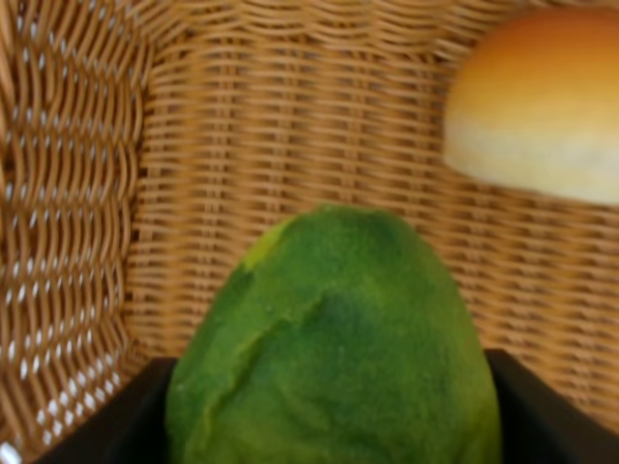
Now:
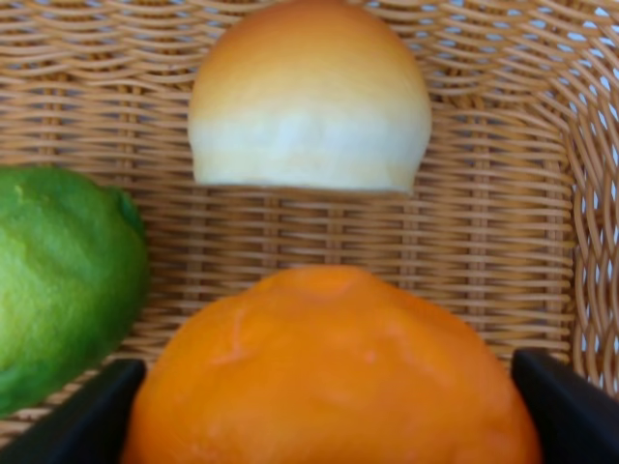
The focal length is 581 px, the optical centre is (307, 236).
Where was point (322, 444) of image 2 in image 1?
out of view
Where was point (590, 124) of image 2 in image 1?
out of view
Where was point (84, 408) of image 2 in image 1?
on the gripper
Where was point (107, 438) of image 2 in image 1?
on the gripper
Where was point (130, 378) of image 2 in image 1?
on the gripper
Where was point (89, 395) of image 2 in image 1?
on the gripper
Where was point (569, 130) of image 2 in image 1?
out of view
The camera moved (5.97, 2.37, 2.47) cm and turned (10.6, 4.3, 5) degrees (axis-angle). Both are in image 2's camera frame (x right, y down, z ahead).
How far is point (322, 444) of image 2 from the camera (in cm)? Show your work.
In image 1: out of view, so can't triangulate
Depth by eye ≈ 8.0 cm
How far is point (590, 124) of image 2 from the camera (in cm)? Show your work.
In image 1: out of view, so can't triangulate
Depth by eye ≈ 21.3 cm
